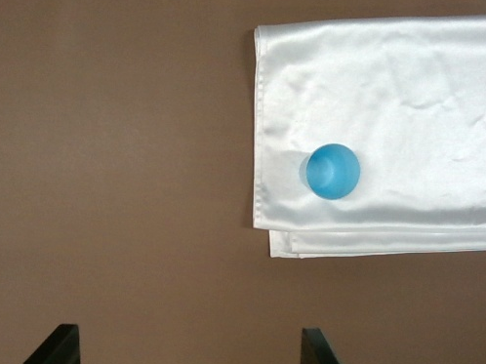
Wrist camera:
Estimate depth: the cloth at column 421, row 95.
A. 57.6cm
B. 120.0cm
A.
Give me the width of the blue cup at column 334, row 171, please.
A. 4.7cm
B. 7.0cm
B.
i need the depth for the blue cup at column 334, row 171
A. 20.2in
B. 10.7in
A.
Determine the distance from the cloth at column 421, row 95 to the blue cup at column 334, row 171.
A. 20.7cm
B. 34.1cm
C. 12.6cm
A.
